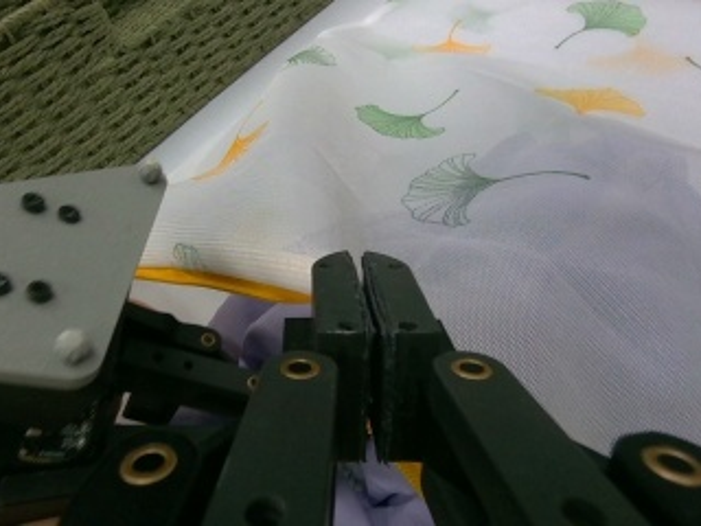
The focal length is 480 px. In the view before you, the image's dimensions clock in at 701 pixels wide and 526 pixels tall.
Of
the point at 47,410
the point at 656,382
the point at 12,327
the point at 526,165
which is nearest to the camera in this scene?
the point at 12,327

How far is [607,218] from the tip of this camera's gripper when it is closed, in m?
0.168

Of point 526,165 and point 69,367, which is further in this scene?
point 526,165

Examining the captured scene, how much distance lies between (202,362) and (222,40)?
305mm

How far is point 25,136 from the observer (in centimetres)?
27.9

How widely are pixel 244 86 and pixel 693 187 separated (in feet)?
1.008

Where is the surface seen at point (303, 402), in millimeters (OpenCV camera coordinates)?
(-8, 23, 79)

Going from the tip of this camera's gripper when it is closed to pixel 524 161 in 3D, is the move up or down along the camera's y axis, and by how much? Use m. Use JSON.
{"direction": "up", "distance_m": 0.061}

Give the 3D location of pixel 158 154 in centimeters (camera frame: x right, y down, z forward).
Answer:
(-14.3, -8.1, 34.5)

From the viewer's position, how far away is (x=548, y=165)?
25.8cm

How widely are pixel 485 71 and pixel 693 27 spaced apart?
12.5 centimetres

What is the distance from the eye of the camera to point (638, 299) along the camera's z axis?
7.93 inches

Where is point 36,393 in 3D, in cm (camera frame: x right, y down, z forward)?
(-5.4, 2.2, 7.8)

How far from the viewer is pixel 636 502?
0.069m

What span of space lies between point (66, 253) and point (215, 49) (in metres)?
0.342

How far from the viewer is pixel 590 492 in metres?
0.063

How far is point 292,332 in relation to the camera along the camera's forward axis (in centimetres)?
12.6

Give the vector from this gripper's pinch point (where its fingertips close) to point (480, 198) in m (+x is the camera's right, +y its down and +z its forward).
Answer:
(0.065, -0.039, 0.135)

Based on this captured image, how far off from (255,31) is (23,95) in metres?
0.188

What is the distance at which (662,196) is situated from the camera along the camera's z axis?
234 millimetres

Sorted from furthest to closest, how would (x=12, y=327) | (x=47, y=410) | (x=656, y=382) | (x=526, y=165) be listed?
(x=526, y=165) → (x=656, y=382) → (x=47, y=410) → (x=12, y=327)

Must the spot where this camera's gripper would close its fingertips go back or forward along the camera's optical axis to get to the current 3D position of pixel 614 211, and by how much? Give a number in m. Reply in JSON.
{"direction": "forward", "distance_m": 0.118}

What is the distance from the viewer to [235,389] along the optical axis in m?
0.148

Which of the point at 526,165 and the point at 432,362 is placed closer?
the point at 432,362

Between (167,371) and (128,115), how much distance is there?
0.258m

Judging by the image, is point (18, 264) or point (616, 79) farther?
point (616, 79)

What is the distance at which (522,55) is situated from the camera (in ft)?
1.078
